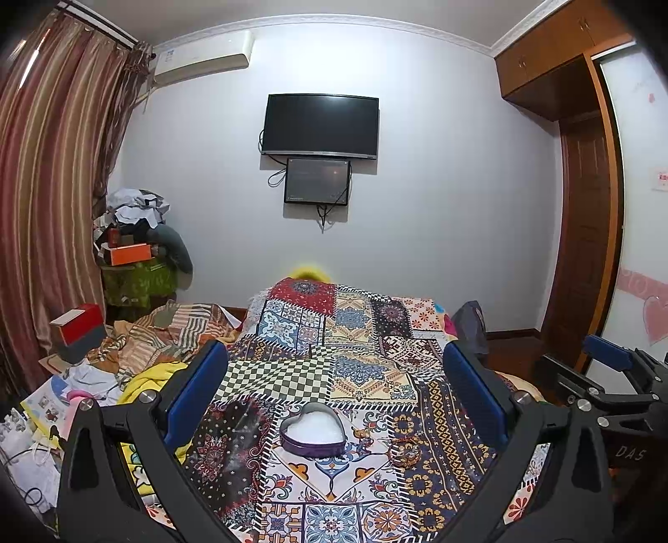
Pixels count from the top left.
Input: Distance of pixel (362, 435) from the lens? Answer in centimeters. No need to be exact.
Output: 36 cm
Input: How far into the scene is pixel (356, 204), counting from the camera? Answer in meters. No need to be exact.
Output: 1.61 m
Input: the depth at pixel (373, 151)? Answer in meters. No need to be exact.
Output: 1.48 m
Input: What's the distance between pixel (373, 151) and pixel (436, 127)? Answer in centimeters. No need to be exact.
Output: 53 cm
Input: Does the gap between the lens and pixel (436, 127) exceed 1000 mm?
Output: Yes
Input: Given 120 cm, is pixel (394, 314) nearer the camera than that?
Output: Yes
